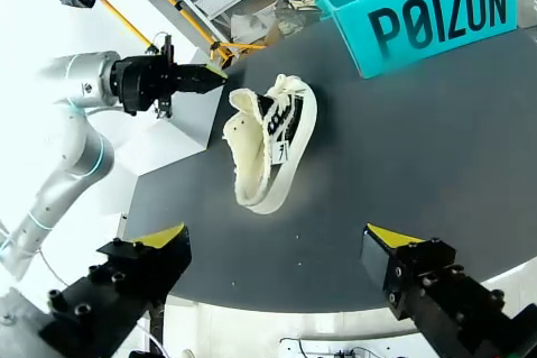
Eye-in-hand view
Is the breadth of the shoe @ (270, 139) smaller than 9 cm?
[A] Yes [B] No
[B]
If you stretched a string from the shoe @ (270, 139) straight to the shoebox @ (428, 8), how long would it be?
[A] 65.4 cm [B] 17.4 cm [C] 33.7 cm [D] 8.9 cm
[C]
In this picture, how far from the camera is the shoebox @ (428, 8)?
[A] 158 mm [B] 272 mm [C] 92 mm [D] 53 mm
[B]
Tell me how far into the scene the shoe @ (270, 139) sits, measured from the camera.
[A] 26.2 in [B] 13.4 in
[B]
